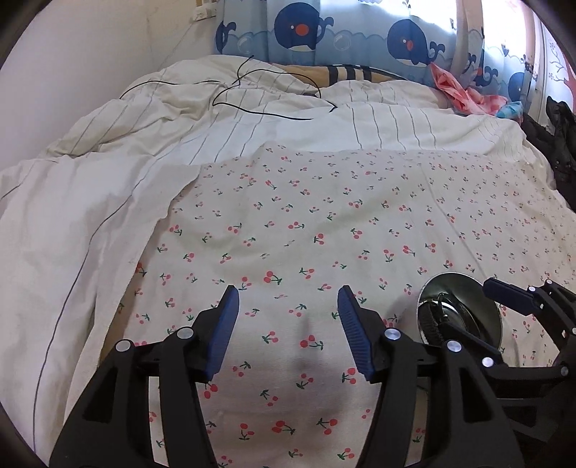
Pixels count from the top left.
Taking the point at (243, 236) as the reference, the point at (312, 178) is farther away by 6 centimeters.
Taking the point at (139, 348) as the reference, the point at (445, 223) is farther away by 18 centimeters.
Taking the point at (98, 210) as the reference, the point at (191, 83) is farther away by 29 centimeters.
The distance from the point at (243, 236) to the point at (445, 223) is 27 centimeters.
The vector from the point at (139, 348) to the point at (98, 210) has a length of 26 centimeters.
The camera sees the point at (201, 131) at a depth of 49 centimeters.
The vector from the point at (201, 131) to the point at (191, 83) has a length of 20 centimeters.
